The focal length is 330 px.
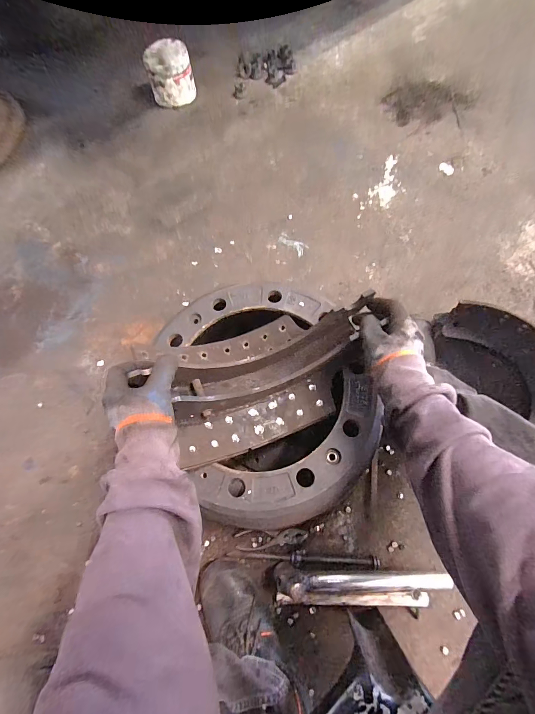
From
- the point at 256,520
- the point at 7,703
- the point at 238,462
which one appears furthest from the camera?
the point at 238,462

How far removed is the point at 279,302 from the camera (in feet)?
2.018

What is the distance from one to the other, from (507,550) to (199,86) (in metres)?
1.682

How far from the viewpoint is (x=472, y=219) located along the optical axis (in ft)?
3.260

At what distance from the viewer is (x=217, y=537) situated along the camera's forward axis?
0.693 meters

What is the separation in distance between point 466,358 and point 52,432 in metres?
0.977

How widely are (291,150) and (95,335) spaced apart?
880mm

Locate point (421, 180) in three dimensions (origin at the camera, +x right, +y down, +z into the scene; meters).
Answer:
(0.493, -0.563, 1.064)

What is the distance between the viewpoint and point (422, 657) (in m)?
0.610

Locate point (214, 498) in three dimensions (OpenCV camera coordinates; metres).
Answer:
(-0.078, 0.207, 0.487)

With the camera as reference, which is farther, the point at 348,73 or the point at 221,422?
the point at 348,73

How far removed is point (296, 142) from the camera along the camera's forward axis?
114.9 centimetres

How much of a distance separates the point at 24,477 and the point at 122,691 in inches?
27.85

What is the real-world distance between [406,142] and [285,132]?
418 millimetres

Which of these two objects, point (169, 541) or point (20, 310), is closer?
point (169, 541)

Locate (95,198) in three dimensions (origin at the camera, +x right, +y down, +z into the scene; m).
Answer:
(-0.565, -0.520, 1.094)

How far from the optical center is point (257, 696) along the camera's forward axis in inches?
18.00

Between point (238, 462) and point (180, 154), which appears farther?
point (180, 154)

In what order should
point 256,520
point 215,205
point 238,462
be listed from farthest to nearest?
1. point 215,205
2. point 238,462
3. point 256,520

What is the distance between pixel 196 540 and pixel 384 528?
48.1cm

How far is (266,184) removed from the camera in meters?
1.090

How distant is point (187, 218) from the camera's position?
1.038 m

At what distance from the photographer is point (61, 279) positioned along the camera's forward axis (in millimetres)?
976
